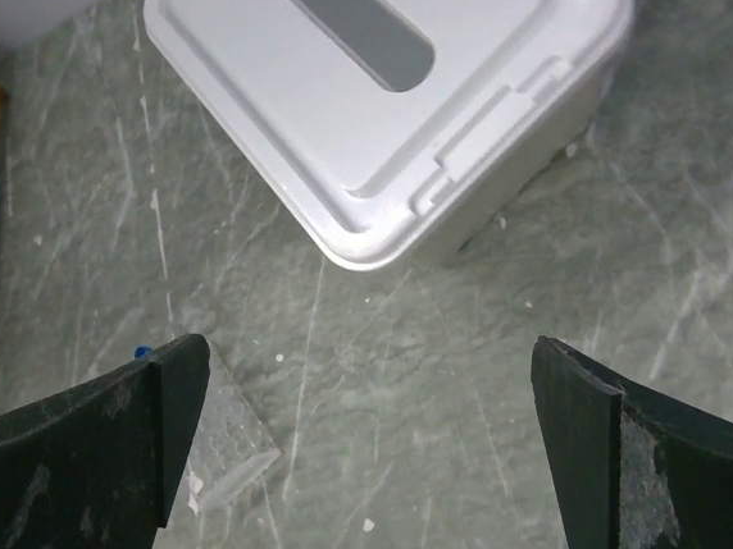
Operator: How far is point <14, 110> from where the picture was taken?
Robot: 0.717 m
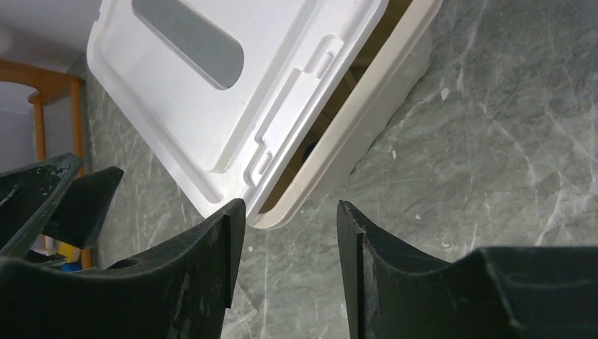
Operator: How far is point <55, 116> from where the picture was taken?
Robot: 0.696 m
